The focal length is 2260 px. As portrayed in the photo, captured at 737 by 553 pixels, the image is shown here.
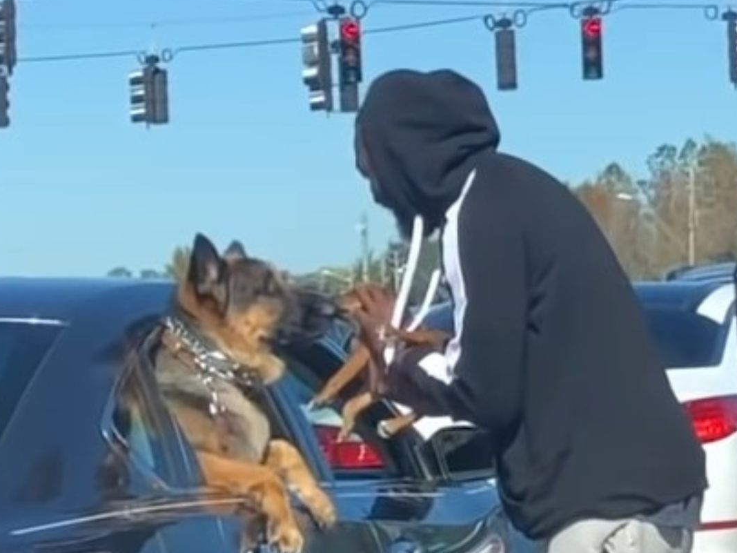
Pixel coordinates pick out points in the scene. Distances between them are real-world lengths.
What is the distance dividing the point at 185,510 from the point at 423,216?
30.6 inches

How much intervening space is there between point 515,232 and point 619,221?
7080 centimetres

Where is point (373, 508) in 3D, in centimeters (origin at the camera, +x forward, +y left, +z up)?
(543, -1, -56)

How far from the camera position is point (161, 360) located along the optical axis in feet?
16.1

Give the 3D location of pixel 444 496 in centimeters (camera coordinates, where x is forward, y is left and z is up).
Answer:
(587, -20, -57)

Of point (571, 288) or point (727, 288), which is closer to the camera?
point (571, 288)

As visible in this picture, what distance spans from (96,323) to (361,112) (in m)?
0.80

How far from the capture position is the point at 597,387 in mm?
4211

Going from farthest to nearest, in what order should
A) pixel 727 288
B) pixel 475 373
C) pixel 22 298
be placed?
1. pixel 727 288
2. pixel 22 298
3. pixel 475 373

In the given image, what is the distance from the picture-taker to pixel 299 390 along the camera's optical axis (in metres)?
5.61

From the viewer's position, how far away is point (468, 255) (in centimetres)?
419

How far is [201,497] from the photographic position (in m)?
4.68

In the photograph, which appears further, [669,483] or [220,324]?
[220,324]

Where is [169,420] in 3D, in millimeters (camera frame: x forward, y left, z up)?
(4819, 426, -308)

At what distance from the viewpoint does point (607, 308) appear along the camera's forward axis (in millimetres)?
4264

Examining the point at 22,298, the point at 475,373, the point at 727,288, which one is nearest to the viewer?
the point at 475,373

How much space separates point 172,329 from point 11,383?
565 millimetres

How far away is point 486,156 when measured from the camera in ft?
14.1

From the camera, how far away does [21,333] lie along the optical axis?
4.69 metres

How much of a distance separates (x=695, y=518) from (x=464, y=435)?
5.84 feet

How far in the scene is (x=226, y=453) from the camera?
498 cm

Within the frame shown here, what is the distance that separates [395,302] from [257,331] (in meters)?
0.61

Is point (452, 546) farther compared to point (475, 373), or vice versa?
point (452, 546)
